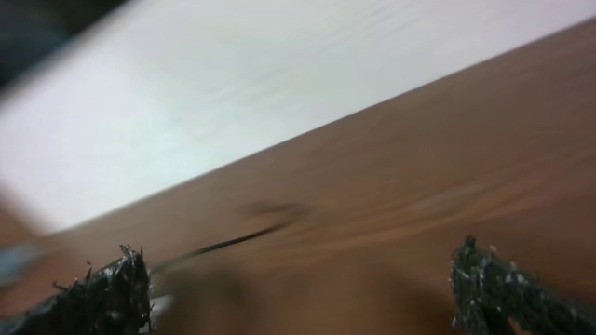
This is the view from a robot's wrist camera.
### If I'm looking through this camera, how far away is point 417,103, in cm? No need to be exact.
48 centimeters.

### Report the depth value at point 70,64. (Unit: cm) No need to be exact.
64 centimeters.

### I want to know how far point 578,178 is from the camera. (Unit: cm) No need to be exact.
25 centimeters.

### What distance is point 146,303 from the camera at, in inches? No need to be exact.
4 inches.

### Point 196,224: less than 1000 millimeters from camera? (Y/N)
Y.

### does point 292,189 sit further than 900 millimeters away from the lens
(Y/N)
N.

